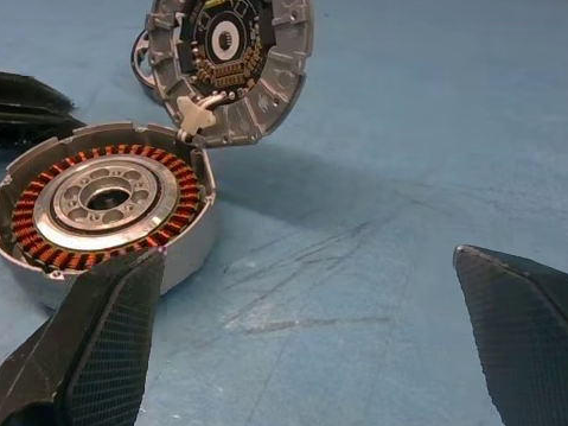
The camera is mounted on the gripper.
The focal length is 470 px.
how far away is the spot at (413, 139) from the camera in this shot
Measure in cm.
28.6 centimetres

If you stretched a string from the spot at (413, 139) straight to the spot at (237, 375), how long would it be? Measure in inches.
7.0 inches

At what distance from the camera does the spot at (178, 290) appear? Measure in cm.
20.5 centimetres

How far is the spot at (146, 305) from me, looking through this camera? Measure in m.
0.088 metres

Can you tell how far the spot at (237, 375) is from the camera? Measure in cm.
17.6 centimetres

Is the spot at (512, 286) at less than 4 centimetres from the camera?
No

